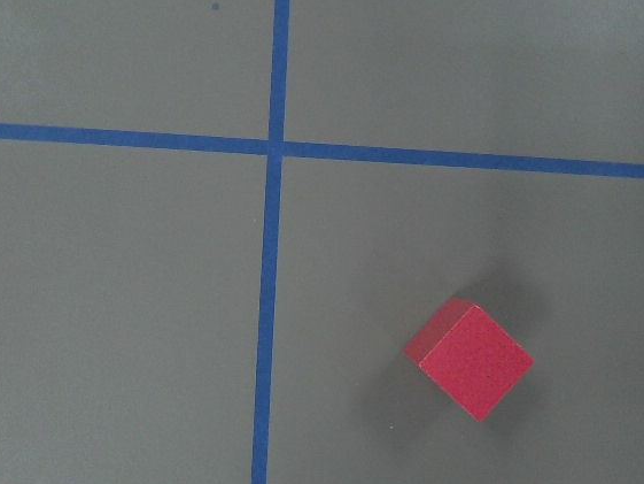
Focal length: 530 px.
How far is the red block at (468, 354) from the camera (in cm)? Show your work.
Actual size ≈ 6.3 cm
Edges: (430, 320), (507, 390)
Size in pixels = sqrt((507 - 430)^2 + (390 - 320)^2) = 104 px
Distance = focal length * actual size / size in pixels = 530 * 6.3 / 104 = 32.1 cm
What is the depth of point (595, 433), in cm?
36.7
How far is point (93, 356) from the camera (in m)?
0.343
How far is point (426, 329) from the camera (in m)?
0.348
